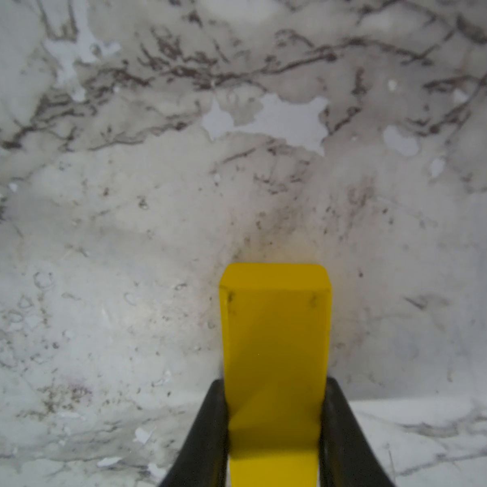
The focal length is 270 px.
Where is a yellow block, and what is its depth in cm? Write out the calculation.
Pixel: (274, 298)
Edge pixels: (224, 375), (326, 375)
Size in pixels = 326 - 224 = 102 px
Real size ≈ 2.8 cm
Depth = focal length * real size / size in pixels = 270 * 2.8 / 102 = 7.4 cm
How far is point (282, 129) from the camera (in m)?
0.073
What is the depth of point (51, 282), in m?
0.089
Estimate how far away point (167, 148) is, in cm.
7.5
